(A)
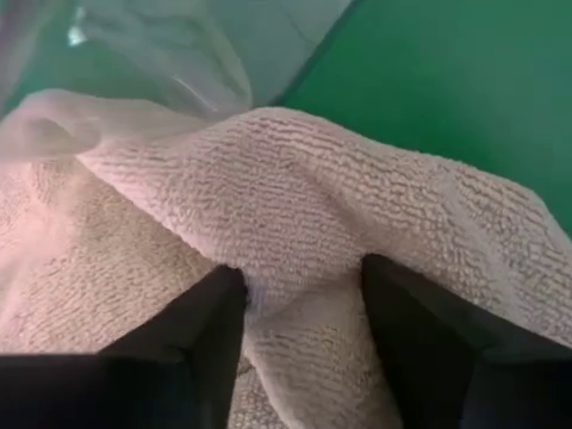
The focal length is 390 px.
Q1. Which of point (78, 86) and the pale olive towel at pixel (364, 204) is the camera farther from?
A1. point (78, 86)

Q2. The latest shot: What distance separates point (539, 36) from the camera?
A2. 11.6 cm

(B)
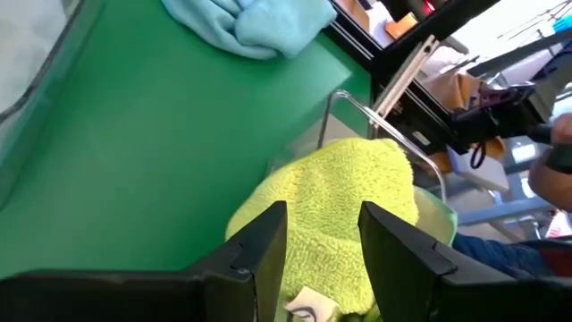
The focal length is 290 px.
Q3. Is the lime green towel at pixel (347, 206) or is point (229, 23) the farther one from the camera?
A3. point (229, 23)

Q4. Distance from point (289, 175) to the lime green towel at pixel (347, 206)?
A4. 3.7 cm

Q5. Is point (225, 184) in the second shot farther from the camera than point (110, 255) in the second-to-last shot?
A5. yes

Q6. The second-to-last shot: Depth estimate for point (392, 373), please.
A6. 9.0 cm

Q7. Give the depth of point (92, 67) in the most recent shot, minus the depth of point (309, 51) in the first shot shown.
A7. 8.3 cm

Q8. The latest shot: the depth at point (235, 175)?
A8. 26.3 cm

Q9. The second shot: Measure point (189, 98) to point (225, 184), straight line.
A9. 8.6 cm

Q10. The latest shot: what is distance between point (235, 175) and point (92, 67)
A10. 14.0 cm

